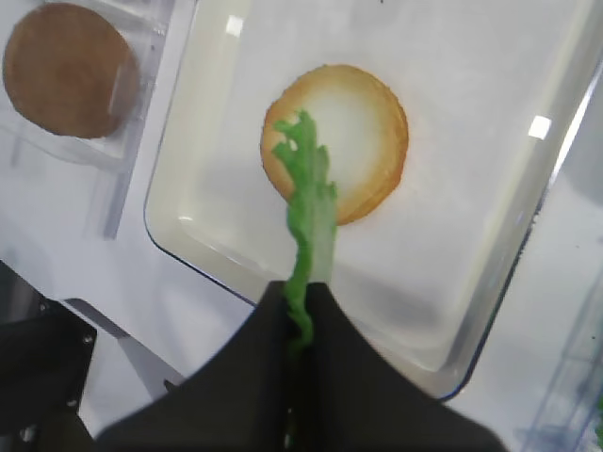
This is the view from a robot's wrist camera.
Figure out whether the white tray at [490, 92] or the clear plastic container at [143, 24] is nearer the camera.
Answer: white tray
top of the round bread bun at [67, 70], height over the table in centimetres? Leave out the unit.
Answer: 9.9
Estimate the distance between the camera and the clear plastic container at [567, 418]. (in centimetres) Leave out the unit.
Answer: 23.4
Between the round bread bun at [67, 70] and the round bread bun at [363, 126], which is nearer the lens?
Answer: round bread bun at [363, 126]
